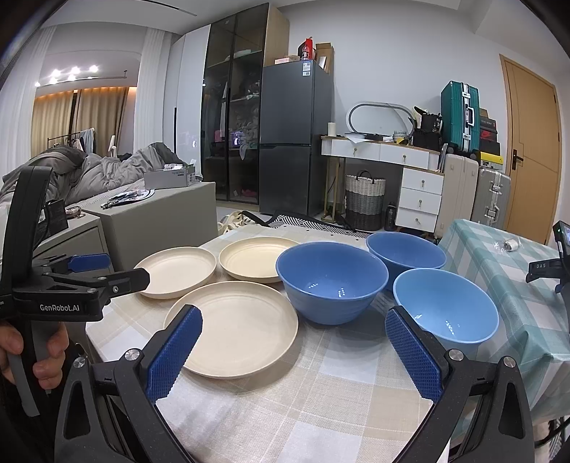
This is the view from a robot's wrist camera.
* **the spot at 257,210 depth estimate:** 7.3 feet.
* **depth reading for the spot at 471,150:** 3.9 feet.
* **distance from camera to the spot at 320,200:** 6.8 feet.
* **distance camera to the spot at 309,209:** 6.4 feet.
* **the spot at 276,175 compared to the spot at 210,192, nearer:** The spot at 210,192.
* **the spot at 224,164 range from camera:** 7.7 feet.
